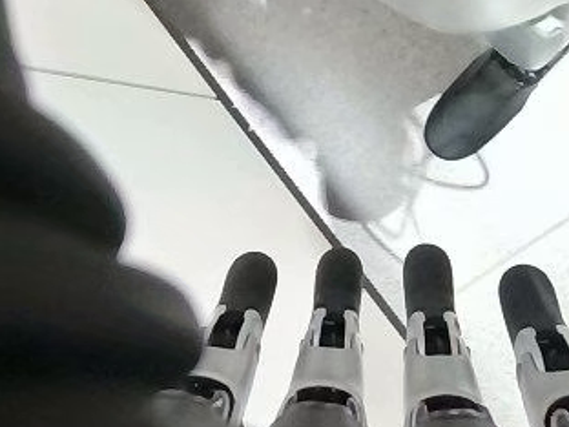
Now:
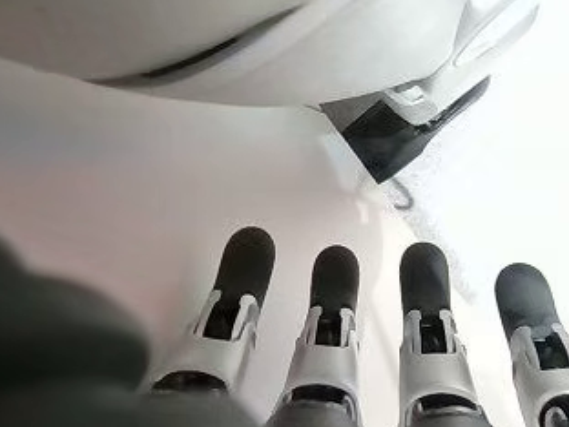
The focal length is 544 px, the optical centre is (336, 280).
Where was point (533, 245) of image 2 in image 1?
[439, 221]
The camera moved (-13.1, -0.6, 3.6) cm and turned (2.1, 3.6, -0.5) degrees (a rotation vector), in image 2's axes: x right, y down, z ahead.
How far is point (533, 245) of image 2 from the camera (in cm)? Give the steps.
In image 1: (439, 221)
Lens distortion: small
Without the rotation = (439, 221) rotated by (-2.1, -3.6, 0.5) degrees = (404, 242)
Parallax in x = 404 − 533 = -129 px
Pixels from centre = 404 − 336 = 68 px
Depth = (focal length × move right − pixels from centre × move ahead) / parallax = (544 × (-13.1) − 68 × 3.6) / (-129) = (-7126.4 − 244.8) / (-129) = -7371.2 / (-129) = 57.1 cm
